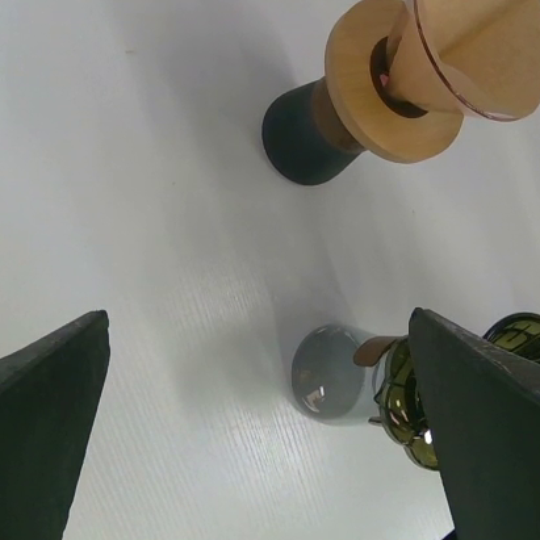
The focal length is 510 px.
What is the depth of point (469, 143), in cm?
58.9
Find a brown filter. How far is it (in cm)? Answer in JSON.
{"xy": [468, 47], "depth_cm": 34.3}
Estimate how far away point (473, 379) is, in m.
0.10
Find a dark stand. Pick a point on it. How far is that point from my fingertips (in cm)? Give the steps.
Where the fingertips would meet: pixel (258, 320), depth ≈ 14.9 cm
Dark stand: pixel (308, 143), depth ≈ 42.8 cm
Forward = object depth − fingertip depth = 42.8 − 14.9 = 27.9 cm
Right of the fingertips ≈ 3.8 cm
Down from the fingertips ≈ -11.4 cm
Straight-line distance = √(forward² + right² + down²) = √(27.9² + 3.8² + (-11.4)²) = 30.4 cm
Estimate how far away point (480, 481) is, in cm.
10.2
